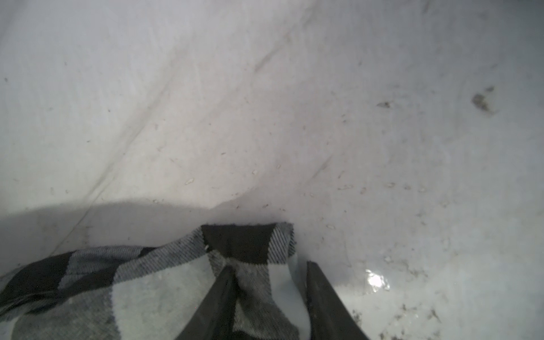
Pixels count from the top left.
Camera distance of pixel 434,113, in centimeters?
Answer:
Around 8.0 centimeters
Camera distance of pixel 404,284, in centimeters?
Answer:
Around 9.1 centimeters
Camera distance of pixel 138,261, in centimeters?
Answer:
Around 9.5 centimeters
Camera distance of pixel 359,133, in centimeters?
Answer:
Around 8.5 centimeters
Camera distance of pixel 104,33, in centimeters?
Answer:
Around 9.7 centimeters
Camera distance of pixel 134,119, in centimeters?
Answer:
Around 10.0 centimeters
